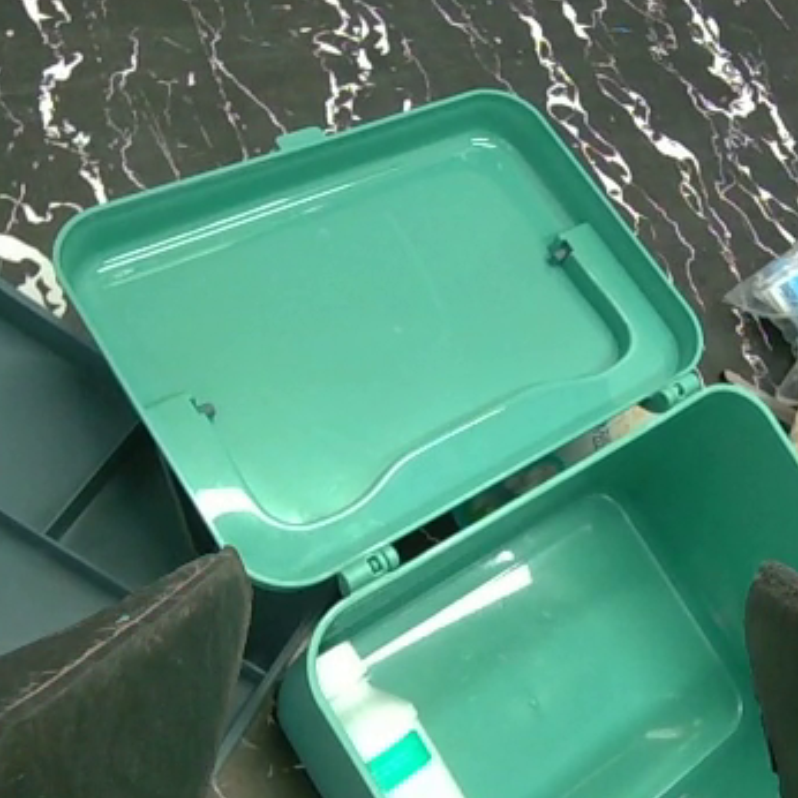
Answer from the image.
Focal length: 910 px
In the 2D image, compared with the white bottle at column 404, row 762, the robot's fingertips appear higher.
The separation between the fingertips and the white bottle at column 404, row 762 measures 225 millimetres.
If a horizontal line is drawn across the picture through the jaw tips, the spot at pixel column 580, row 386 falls above it.
